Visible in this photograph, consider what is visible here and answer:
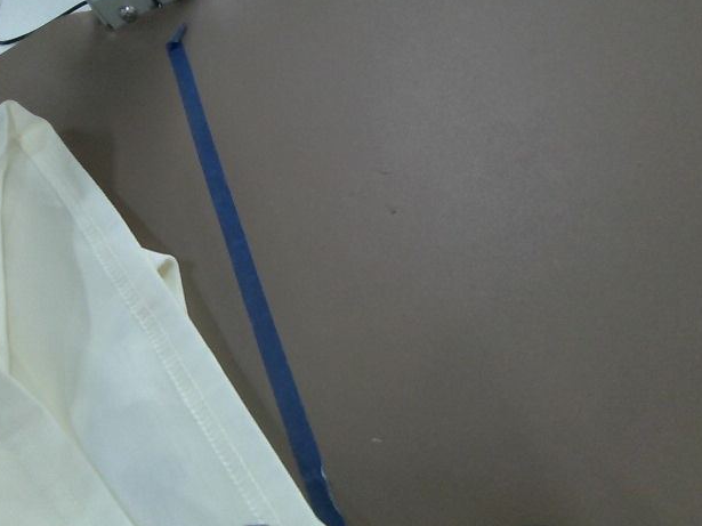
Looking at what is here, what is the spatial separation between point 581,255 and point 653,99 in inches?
3.38

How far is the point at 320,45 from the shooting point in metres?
0.290

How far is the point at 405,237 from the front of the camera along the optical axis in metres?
0.238

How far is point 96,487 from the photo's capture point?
0.219 meters

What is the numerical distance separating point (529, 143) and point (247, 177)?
137 millimetres

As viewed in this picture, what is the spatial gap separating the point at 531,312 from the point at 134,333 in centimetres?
17.5

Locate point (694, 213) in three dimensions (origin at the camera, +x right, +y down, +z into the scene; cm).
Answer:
(14.2, -2.0, 21.8)

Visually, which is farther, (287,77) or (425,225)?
(287,77)

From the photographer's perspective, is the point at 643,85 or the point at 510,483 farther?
the point at 643,85

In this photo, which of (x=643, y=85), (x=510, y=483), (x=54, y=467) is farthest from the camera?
(x=643, y=85)

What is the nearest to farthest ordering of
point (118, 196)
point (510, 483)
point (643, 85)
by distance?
point (510, 483) → point (643, 85) → point (118, 196)

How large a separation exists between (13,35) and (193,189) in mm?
192

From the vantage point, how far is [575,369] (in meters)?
0.204

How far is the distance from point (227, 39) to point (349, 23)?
7.2cm

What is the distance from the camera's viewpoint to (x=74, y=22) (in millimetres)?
334

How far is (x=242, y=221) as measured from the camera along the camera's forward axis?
258mm

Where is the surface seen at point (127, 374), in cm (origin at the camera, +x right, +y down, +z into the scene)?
(-10.0, 5.0, 23.5)

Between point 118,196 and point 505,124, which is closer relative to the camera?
point 505,124

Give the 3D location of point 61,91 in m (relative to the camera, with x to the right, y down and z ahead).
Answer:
(-0.174, -0.103, 0.314)

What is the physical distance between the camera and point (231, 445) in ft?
0.705

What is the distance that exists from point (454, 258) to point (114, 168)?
188 millimetres

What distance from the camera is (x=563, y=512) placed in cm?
18.6

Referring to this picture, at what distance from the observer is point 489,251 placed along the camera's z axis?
0.229 meters
